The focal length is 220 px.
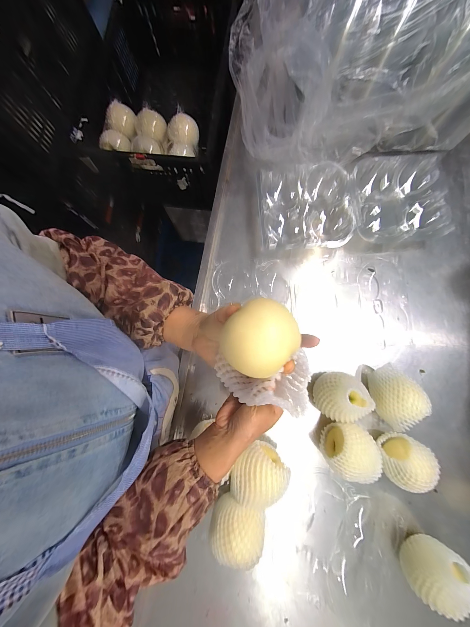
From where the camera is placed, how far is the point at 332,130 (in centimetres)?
46.9

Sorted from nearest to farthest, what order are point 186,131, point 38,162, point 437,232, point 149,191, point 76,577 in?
1. point 76,577
2. point 437,232
3. point 38,162
4. point 186,131
5. point 149,191

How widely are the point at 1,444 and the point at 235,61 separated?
86.3 cm

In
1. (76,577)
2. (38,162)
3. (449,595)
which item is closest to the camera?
(76,577)

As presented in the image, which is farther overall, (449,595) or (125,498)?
(449,595)

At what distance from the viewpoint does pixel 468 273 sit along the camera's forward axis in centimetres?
50.2

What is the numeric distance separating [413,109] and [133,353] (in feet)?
2.226

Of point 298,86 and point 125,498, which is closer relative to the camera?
point 125,498

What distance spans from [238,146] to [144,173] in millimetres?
311

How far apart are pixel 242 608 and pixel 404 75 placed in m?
1.006

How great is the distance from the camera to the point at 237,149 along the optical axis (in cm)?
56.9

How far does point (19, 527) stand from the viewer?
14.4 centimetres

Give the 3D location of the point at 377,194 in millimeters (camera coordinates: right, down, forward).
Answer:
(341, -283, 527)

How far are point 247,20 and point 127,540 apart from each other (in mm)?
1009

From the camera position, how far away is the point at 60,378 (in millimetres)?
179

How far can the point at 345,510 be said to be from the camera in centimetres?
41.7

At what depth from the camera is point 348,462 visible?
36.2cm

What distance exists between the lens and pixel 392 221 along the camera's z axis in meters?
0.532

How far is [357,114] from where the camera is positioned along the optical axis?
456mm

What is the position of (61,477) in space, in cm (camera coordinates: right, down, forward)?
(-13.2, 12.4, 16.7)

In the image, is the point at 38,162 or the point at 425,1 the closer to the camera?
the point at 425,1

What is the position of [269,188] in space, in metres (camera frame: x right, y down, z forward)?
(0.079, -0.290, 0.511)

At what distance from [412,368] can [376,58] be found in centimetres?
57.4
